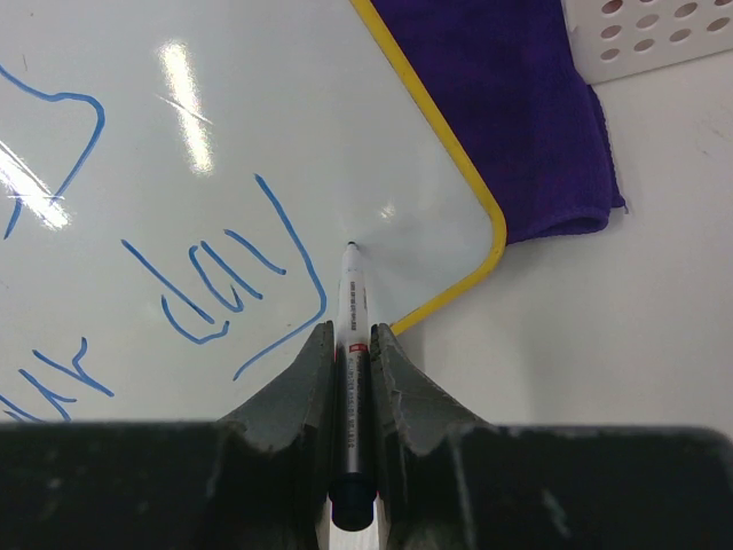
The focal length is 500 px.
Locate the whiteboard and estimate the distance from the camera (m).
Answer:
(220, 138), 0.188 m

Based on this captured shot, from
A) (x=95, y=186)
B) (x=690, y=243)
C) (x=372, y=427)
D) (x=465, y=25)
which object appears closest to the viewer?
(x=372, y=427)

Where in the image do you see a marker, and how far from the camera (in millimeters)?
(351, 327), 139 millimeters

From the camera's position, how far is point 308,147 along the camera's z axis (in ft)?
0.63

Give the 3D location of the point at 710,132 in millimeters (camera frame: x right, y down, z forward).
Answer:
(162, -67, 233)

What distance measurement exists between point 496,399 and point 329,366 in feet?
0.49

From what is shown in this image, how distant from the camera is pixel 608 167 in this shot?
23.9cm

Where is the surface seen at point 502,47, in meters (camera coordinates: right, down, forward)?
(0.077, -0.129, 0.281)

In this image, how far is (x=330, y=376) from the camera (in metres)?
0.10

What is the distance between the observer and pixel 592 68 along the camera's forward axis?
25.1 centimetres

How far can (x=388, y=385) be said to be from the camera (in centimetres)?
9.6

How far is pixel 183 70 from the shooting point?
17.6 centimetres

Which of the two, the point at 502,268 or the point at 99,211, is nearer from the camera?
the point at 99,211

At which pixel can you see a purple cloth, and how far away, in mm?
(518, 114), 263 mm

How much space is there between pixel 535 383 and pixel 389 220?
0.10 meters

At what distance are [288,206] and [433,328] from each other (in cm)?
10.3

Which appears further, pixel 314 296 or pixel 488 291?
pixel 488 291

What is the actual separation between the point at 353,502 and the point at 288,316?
14.3cm

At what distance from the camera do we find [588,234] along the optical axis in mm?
241

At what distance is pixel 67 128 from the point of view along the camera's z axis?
18.3cm
